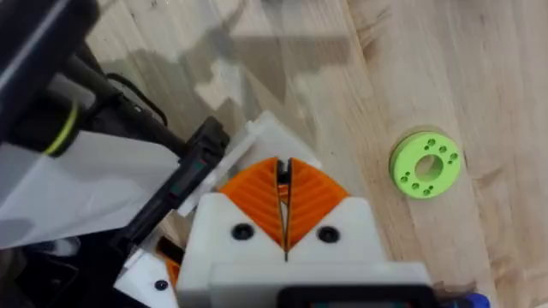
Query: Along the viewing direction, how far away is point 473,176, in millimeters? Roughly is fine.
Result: 430 mm
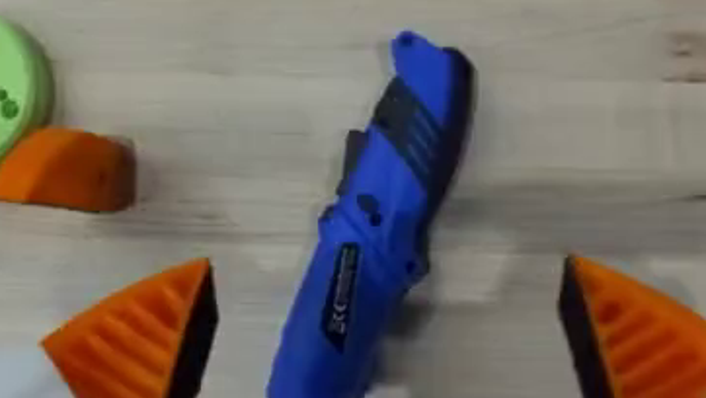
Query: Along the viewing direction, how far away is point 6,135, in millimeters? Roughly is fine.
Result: 381 mm
